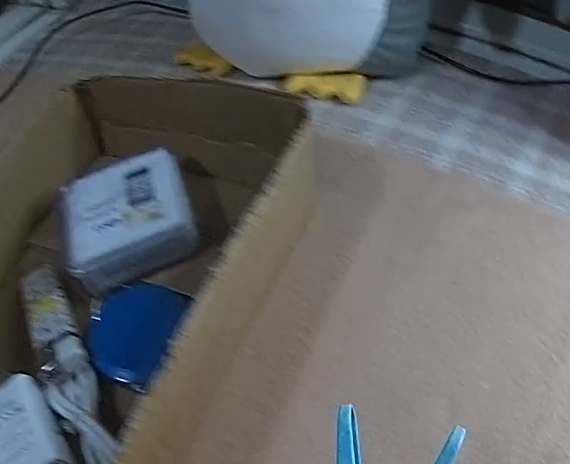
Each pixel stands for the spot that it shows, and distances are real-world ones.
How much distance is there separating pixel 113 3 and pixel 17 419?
50.1 cm

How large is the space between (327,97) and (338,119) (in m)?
0.027

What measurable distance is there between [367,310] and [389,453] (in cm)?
7.2

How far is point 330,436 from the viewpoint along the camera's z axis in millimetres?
211

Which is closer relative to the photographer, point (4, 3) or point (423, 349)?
point (423, 349)

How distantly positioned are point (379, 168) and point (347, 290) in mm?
90

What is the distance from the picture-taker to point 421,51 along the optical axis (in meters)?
0.404

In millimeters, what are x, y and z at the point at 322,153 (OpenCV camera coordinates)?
(22, -49, 328)

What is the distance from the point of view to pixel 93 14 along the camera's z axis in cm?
54.7

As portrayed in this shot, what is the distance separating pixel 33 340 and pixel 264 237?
0.123 m

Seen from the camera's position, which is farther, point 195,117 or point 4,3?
point 4,3

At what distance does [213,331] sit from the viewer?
0.202 metres

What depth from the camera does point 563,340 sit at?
0.227 m

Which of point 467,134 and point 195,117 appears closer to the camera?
point 195,117

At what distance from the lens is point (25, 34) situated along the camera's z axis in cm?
54.5

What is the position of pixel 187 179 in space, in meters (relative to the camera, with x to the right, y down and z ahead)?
(-0.059, -0.033, 0.315)

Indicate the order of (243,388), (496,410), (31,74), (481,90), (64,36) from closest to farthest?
(496,410) < (243,388) < (481,90) < (31,74) < (64,36)

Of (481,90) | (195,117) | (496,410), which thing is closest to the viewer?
(496,410)

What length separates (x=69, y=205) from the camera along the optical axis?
0.910ft

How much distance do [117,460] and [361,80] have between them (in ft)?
0.996

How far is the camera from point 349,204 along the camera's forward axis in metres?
0.296

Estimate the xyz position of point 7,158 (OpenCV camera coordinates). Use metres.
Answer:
(-0.163, -0.052, 0.280)

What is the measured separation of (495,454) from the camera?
7.70 inches
